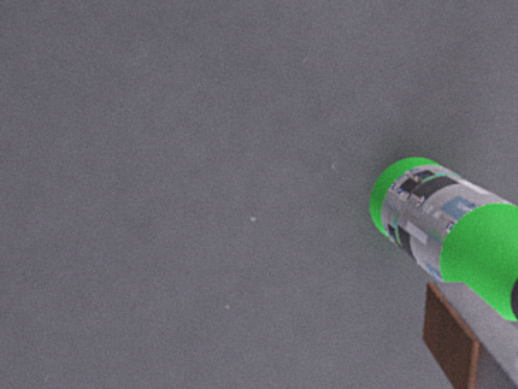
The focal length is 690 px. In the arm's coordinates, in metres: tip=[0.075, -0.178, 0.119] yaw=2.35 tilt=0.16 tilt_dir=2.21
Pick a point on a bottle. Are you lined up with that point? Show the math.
Bottle: pixel (484, 248)
Going straight down, the gripper lands at: (127, 102)
Error right in the picture ≈ 0.131 m
Error up in the picture ≈ -0.045 m
Picture right, in the arm's axes = (cos(yaw), sin(yaw)) = (cos(2.35), sin(2.35)) = (-0.703, 0.711)
Picture up, in the arm's axes = (-sin(yaw), cos(yaw)) = (-0.711, -0.703)
Move = error right * picture right + error up * picture up = 0.131 * (-0.703, 0.711) + (-0.045) * (-0.711, -0.703) = (-0.060, 0.125) m
Goal = tip + move = (0.075, -0.178) + (-0.060, 0.125) = (0.015, -0.053) m
Length of the move = sqrt((-0.060)^2 + 0.125^2) = 0.139 m
Lined up (within 0.02 m)? 0.139 >= 0.02, so no
